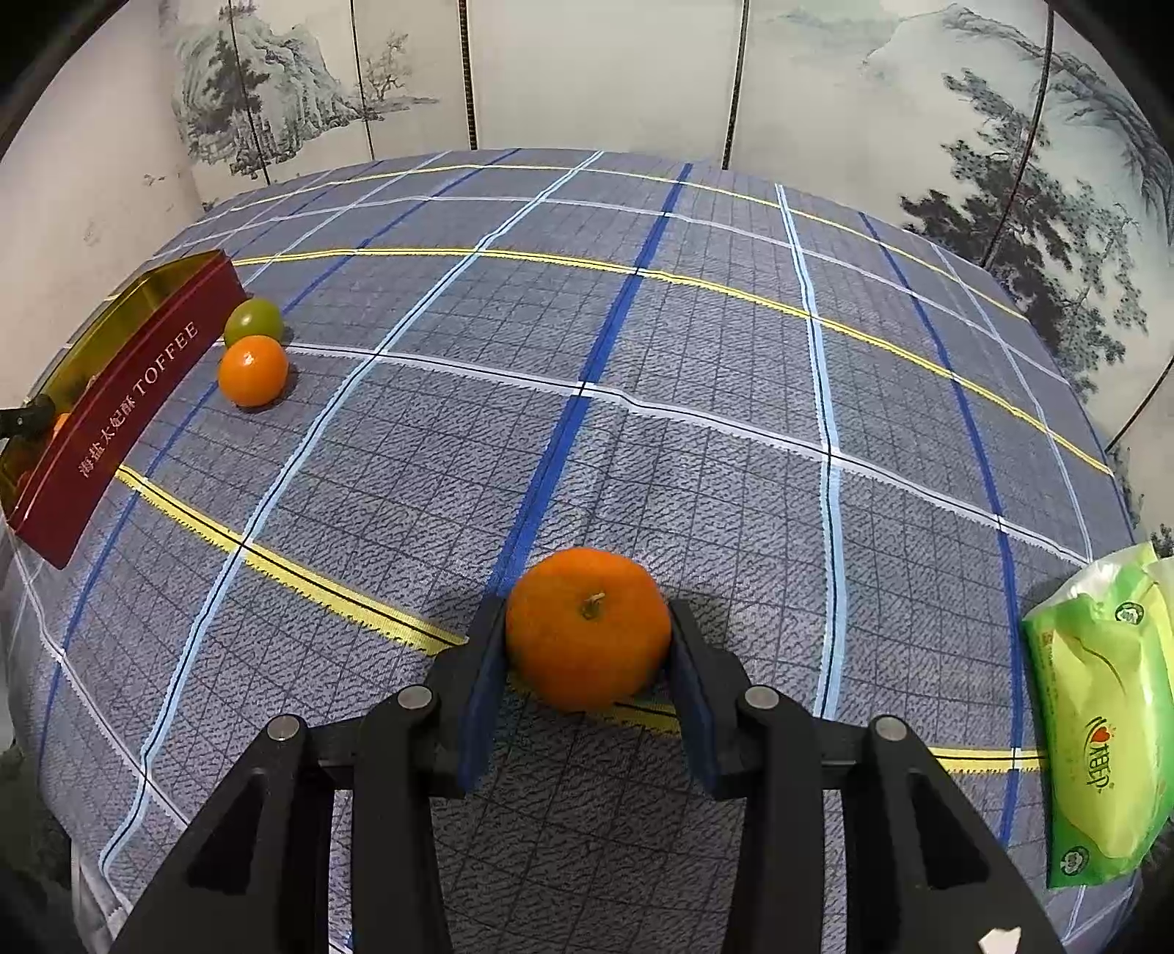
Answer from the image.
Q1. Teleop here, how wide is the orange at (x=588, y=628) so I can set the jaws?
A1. 1.5 in

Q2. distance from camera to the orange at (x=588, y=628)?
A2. 3.8 in

